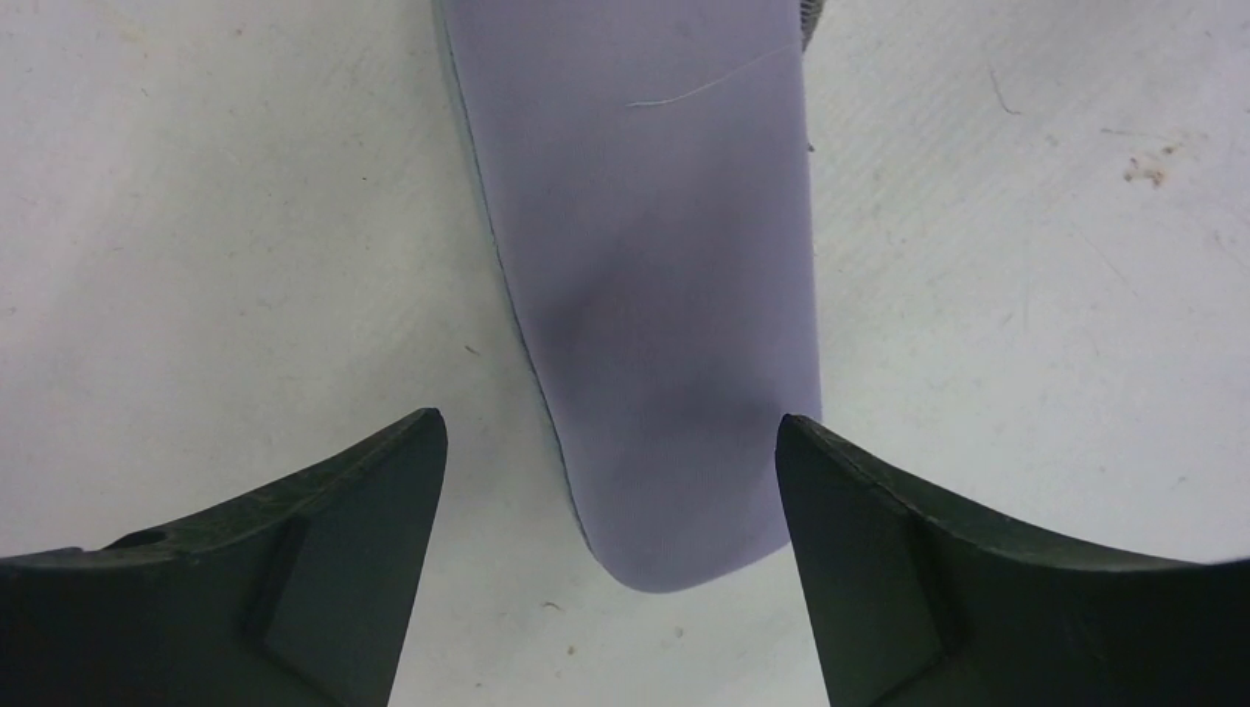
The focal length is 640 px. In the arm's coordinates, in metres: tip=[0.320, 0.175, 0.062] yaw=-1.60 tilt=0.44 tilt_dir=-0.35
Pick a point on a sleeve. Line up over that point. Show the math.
Sleeve: pixel (656, 265)
Spot straight below the gripper: (592, 370)
Gap right in the picture: about 0.016 m
Gap up in the picture: about 0.028 m
Picture right, in the arm's axes = (cos(yaw), sin(yaw)) = (cos(-1.60), sin(-1.60)) = (-0.029, -1.000)
Picture up, in the arm's axes = (-sin(yaw), cos(yaw)) = (1.000, -0.029)
Move = gap right * picture right + gap up * picture up = 0.016 * (-0.029, -1.000) + 0.028 * (1.000, -0.029) = (0.028, -0.017) m
Target = tip + move = (0.320, 0.175) + (0.028, -0.017) = (0.348, 0.158) m
Distance to move = sqrt(0.028^2 + (-0.017)^2) = 0.033 m
Lined up before moving (within 0.02 m)? 0.033 >= 0.02, so no
